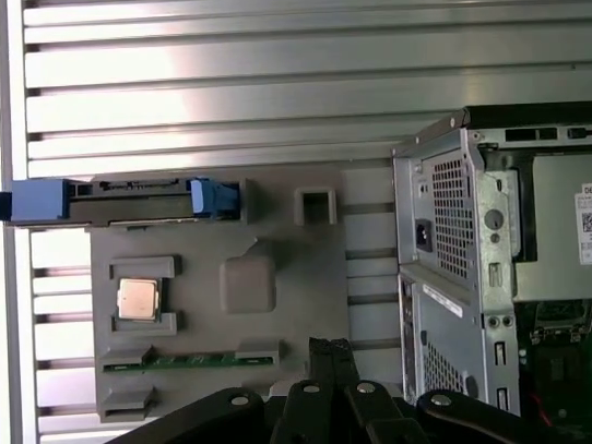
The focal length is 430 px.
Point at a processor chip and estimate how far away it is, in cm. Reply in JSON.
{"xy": [138, 294], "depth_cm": 35.4}
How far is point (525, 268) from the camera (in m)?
0.222
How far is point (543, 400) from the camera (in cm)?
35.9
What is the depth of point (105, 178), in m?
0.372
